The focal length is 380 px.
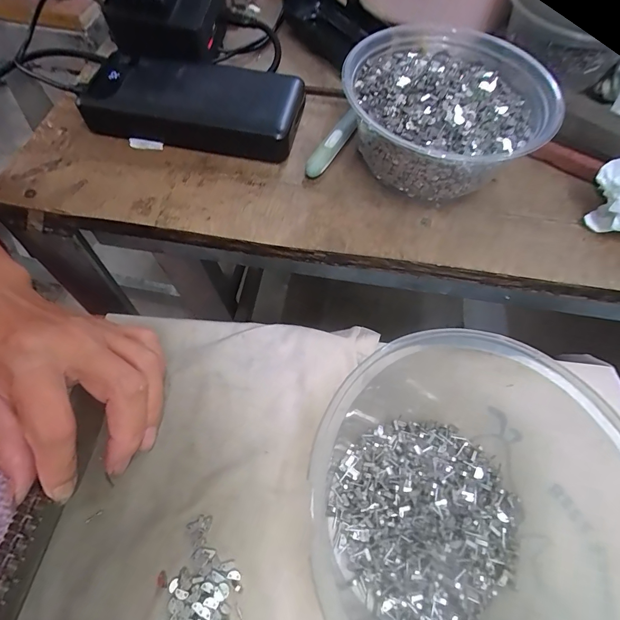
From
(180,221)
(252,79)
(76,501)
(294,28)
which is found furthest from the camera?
(294,28)

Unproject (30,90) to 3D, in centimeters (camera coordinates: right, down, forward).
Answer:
(-62.9, -49.6, 86.7)

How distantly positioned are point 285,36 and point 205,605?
452 millimetres

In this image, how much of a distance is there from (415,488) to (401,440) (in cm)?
2.5

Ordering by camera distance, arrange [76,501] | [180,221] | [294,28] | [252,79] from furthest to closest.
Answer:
[294,28] → [252,79] → [180,221] → [76,501]

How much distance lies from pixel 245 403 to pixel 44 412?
0.10 metres

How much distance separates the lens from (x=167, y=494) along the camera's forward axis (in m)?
0.20

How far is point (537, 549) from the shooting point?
0.21 meters

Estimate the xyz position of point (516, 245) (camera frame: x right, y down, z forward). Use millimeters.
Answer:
(137, -43, 255)

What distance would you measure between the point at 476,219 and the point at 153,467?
0.838ft

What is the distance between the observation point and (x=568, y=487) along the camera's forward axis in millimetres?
220

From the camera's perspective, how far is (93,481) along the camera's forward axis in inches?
7.91

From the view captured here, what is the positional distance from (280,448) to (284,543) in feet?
0.15

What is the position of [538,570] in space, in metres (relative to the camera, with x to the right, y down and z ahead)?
(0.121, 0.138, 0.203)

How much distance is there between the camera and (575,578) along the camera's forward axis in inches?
8.00

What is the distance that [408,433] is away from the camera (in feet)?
0.72

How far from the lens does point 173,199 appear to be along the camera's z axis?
266 millimetres

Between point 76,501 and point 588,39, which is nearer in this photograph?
point 76,501

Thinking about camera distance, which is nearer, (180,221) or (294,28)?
(180,221)

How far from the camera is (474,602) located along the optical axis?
18.7 cm

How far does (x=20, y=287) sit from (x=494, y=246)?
0.980 ft

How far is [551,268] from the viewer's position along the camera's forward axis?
0.808 feet

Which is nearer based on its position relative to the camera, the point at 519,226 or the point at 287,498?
the point at 287,498
